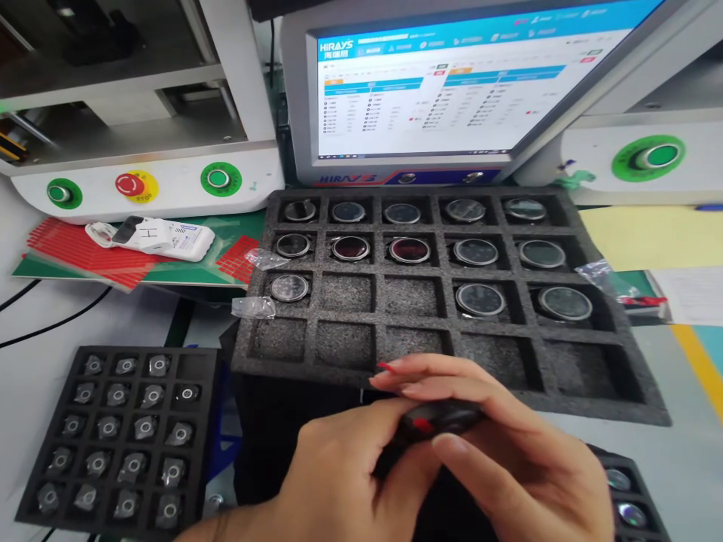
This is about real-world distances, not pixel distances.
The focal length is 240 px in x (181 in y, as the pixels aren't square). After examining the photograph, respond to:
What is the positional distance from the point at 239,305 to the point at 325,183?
0.259 meters

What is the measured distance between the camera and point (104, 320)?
17.30 inches

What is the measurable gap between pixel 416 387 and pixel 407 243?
21.6 centimetres

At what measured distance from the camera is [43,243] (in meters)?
0.264

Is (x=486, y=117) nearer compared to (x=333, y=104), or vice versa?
(x=333, y=104)

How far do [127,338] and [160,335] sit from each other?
0.143 m

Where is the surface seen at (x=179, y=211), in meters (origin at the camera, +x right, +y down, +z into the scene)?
(-0.262, -0.119, 0.297)

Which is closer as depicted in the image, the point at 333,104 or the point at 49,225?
the point at 333,104

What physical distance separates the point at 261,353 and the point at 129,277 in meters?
0.253

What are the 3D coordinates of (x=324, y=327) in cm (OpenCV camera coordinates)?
(-3.9, 8.3, 26.7)

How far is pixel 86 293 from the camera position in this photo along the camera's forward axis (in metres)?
0.377

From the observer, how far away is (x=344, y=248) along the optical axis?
0.302m

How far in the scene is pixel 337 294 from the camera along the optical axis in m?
0.288

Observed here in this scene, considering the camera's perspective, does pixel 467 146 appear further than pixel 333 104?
Yes

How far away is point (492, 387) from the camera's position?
15.0 cm

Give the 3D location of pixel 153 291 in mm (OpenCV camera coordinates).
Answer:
(-618, 85, 586)

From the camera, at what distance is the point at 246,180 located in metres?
0.300

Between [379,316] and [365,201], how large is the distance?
20.1 centimetres

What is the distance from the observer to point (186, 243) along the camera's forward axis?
0.276 m

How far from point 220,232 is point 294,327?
219 millimetres

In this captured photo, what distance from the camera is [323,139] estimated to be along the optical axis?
28.5 cm
